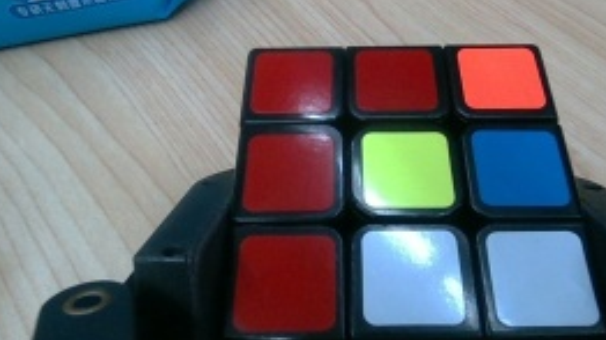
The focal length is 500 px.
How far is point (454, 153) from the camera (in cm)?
7.4
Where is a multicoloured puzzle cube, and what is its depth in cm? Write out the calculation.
Pixel: (415, 269)
Endpoints: (235, 223), (579, 218)
Span in pixels = √((579 - 235)² + (223 - 218)²) = 344 px
Real span ≈ 4.8 cm
Distance = focal length · real span / span in pixels = 500 · 4.8 / 344 = 7.0 cm
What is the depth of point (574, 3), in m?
0.179
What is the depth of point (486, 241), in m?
0.067
